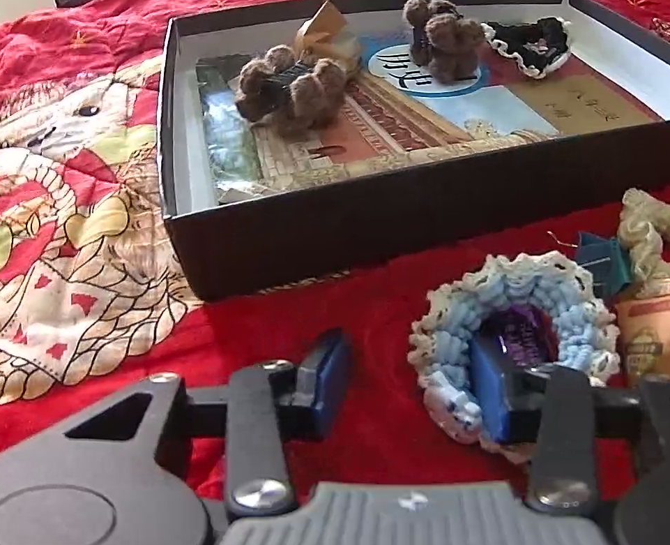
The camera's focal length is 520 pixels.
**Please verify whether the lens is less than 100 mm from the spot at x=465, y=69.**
No.

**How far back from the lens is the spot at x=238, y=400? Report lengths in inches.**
Approximately 3.7 in.

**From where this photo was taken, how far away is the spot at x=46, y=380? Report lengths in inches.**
Around 6.4 in.

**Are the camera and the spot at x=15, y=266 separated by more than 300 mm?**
No.

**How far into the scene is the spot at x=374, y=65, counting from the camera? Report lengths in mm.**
Somewhere near 309 mm.

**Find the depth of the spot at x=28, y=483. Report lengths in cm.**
6.2 cm, roughly.

